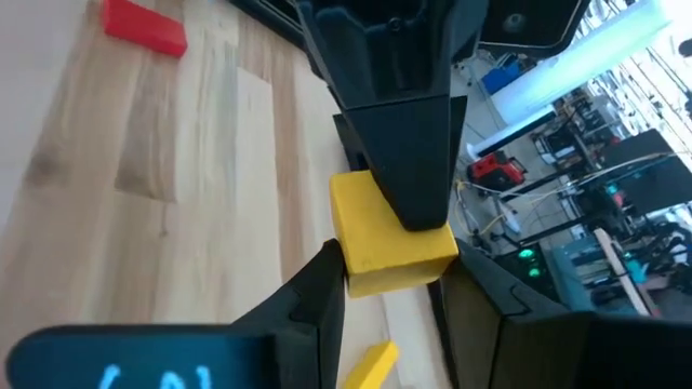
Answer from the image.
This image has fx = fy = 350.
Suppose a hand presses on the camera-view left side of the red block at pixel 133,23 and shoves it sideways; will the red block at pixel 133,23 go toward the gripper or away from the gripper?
toward the gripper

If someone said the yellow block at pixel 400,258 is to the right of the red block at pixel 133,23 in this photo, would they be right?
yes

